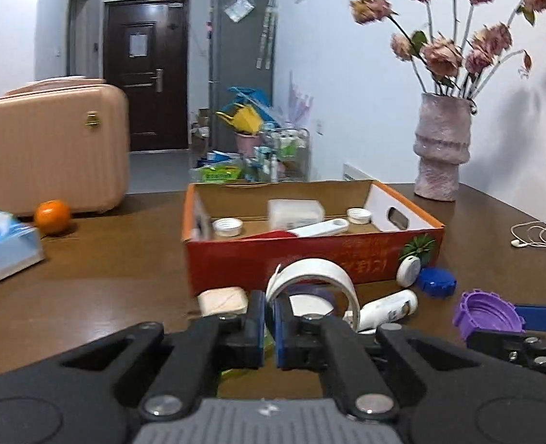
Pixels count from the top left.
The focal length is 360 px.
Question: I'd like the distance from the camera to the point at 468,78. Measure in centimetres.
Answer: 62.4

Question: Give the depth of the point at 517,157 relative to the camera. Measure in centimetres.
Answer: 72.4

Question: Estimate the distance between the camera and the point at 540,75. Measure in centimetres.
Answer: 60.4

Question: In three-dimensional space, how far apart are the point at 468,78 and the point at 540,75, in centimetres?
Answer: 21.3

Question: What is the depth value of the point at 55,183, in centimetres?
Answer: 55.7

